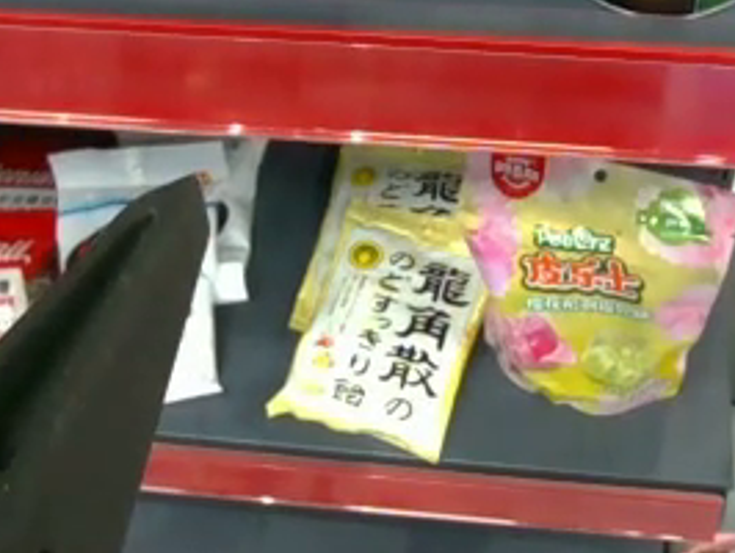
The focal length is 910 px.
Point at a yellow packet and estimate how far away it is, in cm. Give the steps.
Pixel: (598, 236)
Edges: (479, 263), (709, 309)
Size in the image = √((709 - 479)² + (309 - 263)²) = 235 px
Physical size ≈ 14.8 cm
Distance from the camera = focal length × physical size / size in the image = 910 × 14.8 / 235 = 57.3 cm
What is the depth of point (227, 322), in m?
0.71
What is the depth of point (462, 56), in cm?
28.9
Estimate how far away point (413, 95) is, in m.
0.30
